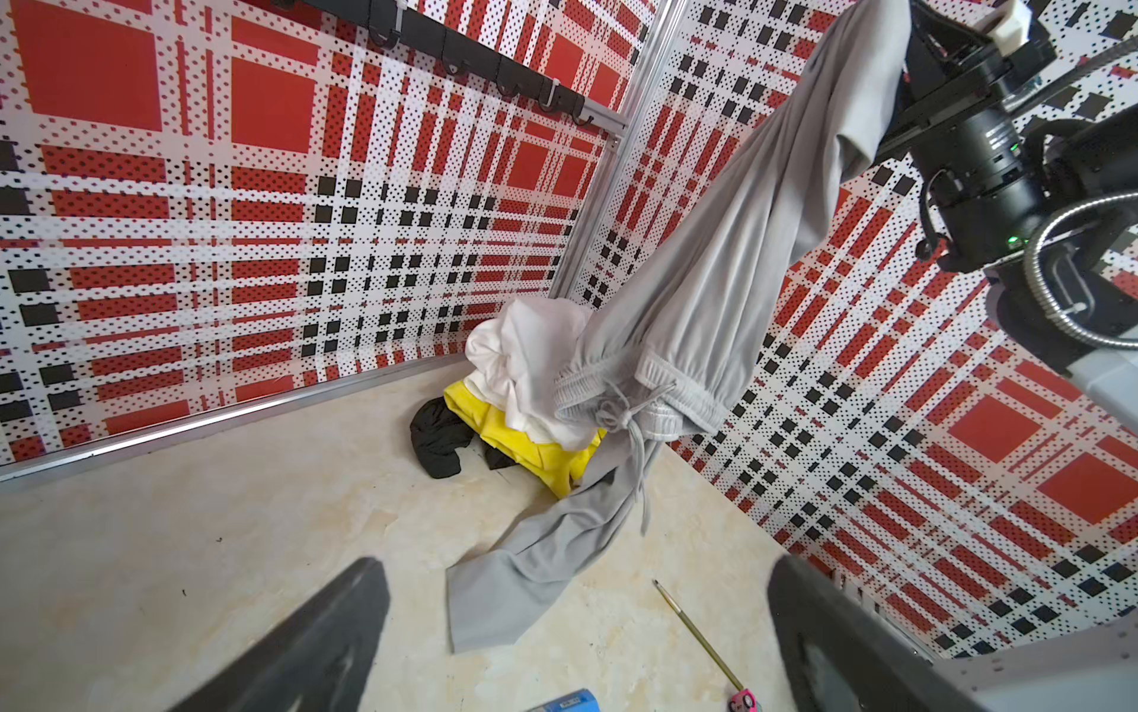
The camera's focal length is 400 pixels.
camera-frame move from the yellow cloth at pixel <559, 466> to the black cloth at pixel <440, 431>: 16.3 centimetres to the left, 4.9 centimetres up and 1.8 centimetres back
To place the black cloth at pixel <440, 431> at the drawstring, the robot would have to move it horizontally to the right in the image.
